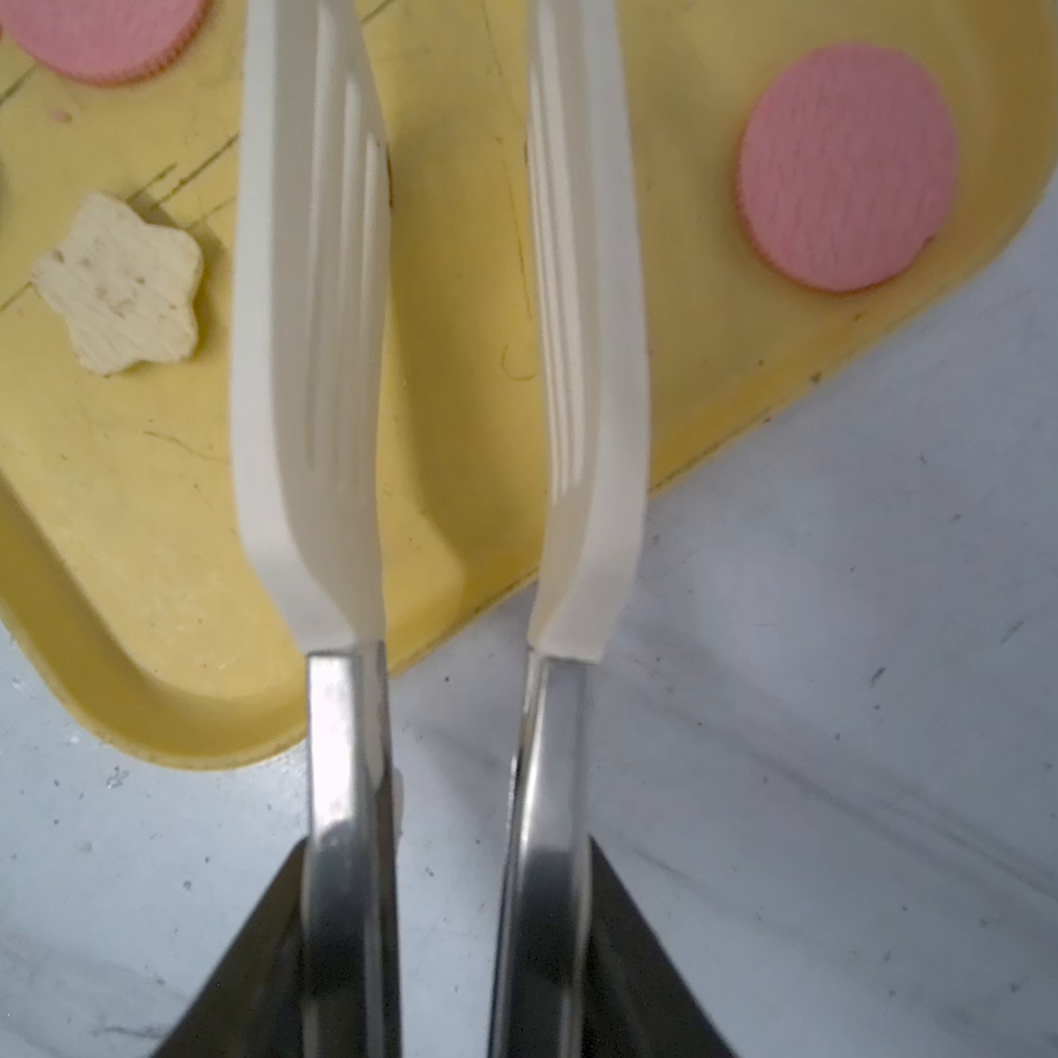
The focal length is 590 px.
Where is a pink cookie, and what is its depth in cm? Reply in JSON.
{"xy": [847, 152], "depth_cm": 11.8}
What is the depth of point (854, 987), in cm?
14.2
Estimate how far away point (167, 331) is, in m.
0.114
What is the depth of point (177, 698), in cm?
12.6
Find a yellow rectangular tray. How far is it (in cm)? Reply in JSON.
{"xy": [65, 472], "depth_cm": 12.2}
